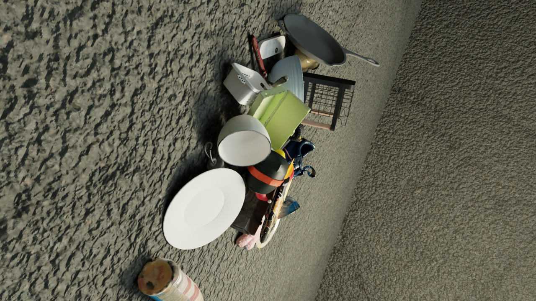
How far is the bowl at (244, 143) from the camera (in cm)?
82.6
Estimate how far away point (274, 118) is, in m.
0.843
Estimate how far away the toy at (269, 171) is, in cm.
89.6
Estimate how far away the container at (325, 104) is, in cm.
115.1
